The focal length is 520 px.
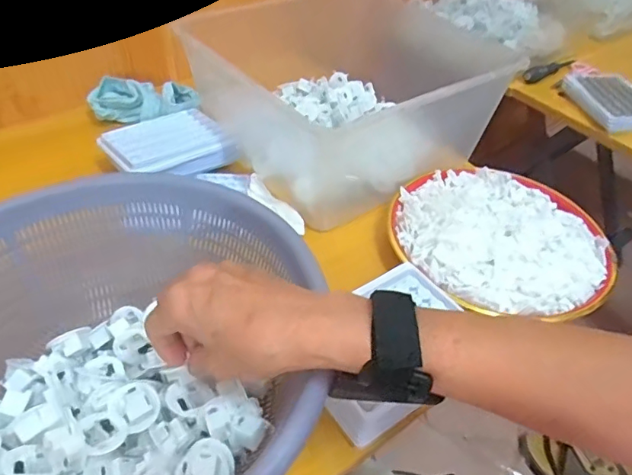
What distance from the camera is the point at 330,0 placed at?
28.73 inches

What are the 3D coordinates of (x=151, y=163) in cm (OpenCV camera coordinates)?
(-17.5, -7.9, 54.9)

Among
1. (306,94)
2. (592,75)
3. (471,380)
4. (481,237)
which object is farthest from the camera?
(592,75)

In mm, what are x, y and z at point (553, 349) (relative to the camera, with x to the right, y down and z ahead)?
(120, 56, 262)

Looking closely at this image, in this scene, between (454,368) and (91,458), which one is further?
(91,458)

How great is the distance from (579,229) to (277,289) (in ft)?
1.216

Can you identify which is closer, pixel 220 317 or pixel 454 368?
pixel 454 368

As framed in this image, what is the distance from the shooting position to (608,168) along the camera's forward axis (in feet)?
3.676

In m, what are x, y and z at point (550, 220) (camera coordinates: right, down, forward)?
(0.243, -0.017, 0.534)

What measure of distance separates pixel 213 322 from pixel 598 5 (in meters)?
0.940

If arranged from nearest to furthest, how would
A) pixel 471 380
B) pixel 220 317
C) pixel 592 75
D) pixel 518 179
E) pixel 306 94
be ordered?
pixel 471 380, pixel 220 317, pixel 518 179, pixel 306 94, pixel 592 75

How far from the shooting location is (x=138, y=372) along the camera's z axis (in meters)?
0.399

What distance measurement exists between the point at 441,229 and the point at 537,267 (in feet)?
0.319

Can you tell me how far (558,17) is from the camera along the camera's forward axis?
3.153 feet

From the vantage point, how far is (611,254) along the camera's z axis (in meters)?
0.511

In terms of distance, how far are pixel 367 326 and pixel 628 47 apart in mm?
941

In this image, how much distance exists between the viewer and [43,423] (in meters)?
0.332

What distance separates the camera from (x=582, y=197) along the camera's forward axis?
1.087 meters

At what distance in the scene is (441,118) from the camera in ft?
2.093

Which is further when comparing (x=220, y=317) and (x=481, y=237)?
(x=481, y=237)

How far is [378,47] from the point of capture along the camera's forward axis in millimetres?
724

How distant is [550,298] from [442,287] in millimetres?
99

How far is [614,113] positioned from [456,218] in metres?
0.374
